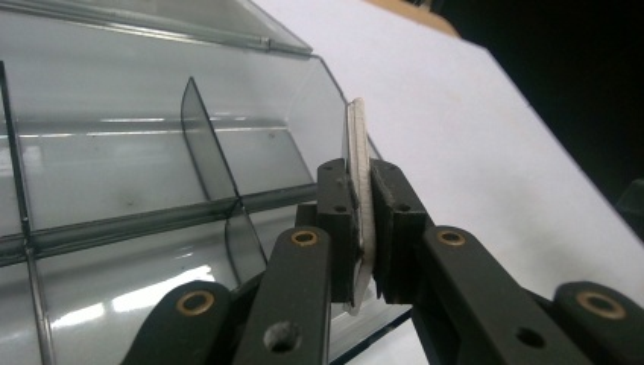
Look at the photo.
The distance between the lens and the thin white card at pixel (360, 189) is 4 inches.
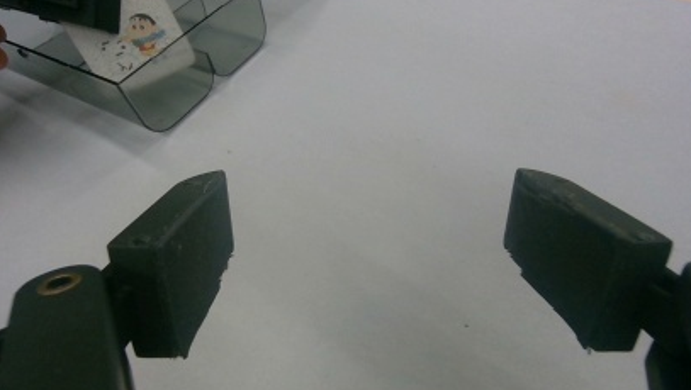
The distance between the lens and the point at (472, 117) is 9 inches.
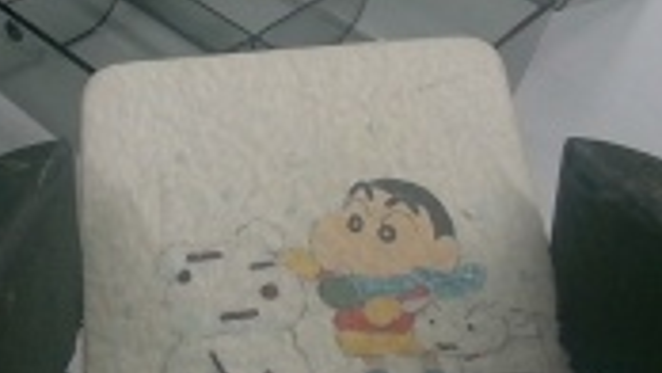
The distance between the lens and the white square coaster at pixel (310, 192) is 4 inches.
